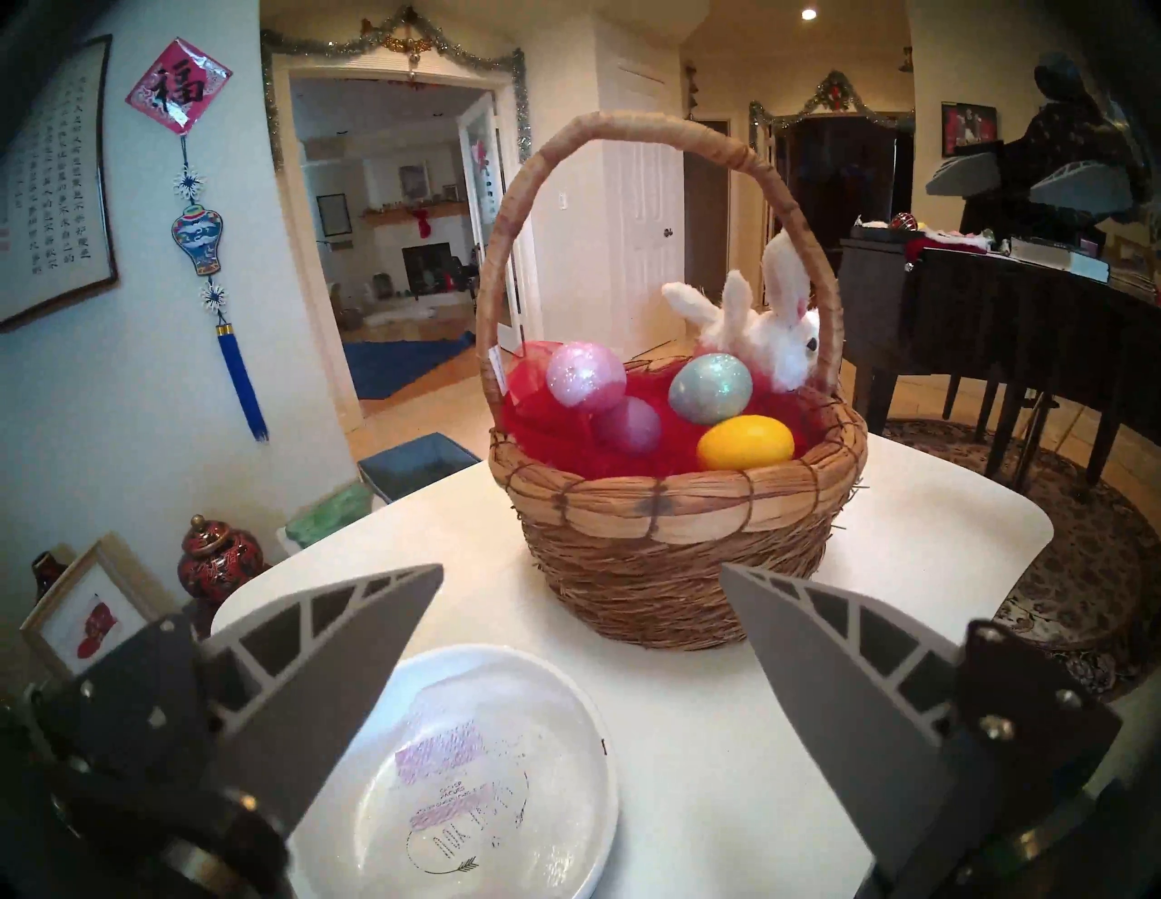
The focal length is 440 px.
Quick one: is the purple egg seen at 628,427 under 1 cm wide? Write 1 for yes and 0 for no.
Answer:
0
